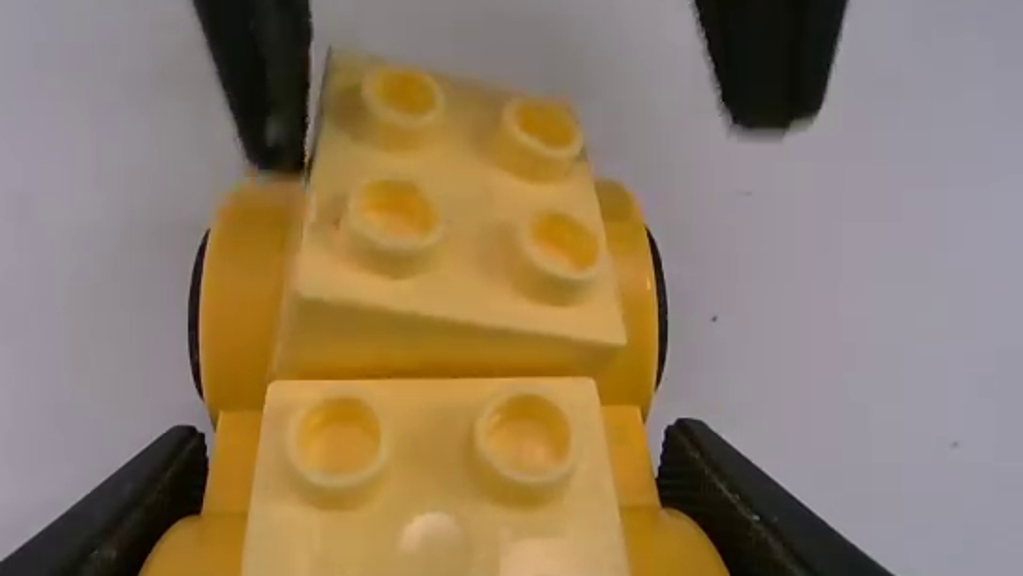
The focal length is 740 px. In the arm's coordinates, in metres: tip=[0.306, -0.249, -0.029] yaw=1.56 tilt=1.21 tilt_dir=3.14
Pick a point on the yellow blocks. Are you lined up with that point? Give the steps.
Yellow blocks: at (439, 548)
Going straight down, the gripper lands at: (441, 465)
Gap right in the picture ≈ 0.000 m
Gap up in the picture ≈ -0.020 m
Picture right, in the arm's axes = (cos(yaw), sin(yaw)) = (cos(1.56), sin(1.56)) = (0.011, 1.000)
Picture up, in the arm's axes = (-sin(yaw), cos(yaw)) = (-1.000, 0.011)
Move = gap right * picture right + gap up * picture up = 0.000 * (0.011, 1.000) + (-0.020) * (-1.000, 0.011) = (0.020, 0.000) m
Goal = tip + move = (0.306, -0.249) + (0.020, 0.000) = (0.326, -0.249) m
Distance to move = sqrt(0.020^2 + 0.000^2) = 0.02000 m
Lined up (within 0.02 m)? 0.02000 >= 0.02, so no
